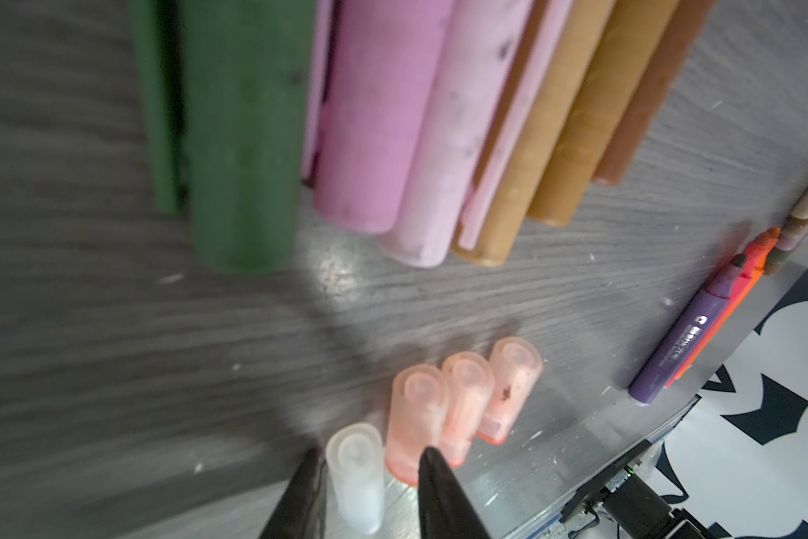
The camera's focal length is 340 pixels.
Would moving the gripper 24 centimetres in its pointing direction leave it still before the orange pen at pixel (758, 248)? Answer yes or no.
No.
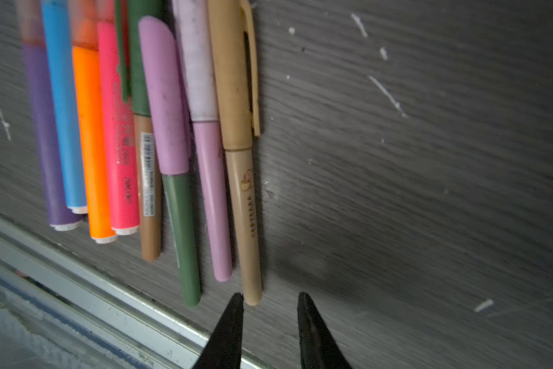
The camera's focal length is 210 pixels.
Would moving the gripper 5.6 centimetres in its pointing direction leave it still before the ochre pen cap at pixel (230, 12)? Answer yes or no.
No.
